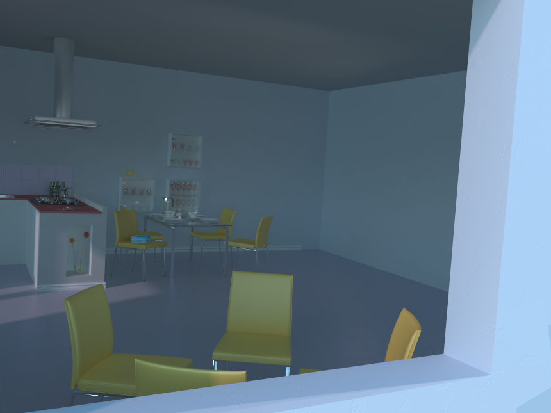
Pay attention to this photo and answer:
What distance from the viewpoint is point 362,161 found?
26.2ft

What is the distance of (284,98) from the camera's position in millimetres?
8502

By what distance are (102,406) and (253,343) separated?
1.65 m

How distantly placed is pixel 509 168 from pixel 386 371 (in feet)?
2.33

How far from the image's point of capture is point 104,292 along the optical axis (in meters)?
2.67

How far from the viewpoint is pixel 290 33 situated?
16.9 ft

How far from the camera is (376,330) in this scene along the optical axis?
4.67m

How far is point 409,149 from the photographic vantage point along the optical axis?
7061 millimetres

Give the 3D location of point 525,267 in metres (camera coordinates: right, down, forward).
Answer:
(0.78, 0.19, 1.76)

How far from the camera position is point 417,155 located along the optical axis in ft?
22.7

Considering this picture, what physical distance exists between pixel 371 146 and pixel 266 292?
500 cm

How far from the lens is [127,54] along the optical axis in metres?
6.75

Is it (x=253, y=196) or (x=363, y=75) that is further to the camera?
(x=253, y=196)

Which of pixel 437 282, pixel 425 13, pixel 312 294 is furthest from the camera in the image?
pixel 437 282

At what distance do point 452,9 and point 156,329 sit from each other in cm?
322

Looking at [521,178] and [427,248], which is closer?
[521,178]

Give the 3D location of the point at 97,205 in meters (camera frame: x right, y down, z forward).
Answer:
(-1.77, -0.01, 5.68)

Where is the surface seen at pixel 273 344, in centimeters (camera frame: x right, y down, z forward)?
(-1, 72, 297)

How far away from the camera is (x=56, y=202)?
6134 mm

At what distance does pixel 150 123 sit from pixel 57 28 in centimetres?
220

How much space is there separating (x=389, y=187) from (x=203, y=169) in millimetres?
2597

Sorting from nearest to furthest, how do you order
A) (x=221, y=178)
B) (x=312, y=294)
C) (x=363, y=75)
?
(x=312, y=294) < (x=363, y=75) < (x=221, y=178)

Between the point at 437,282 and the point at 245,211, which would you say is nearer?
the point at 437,282
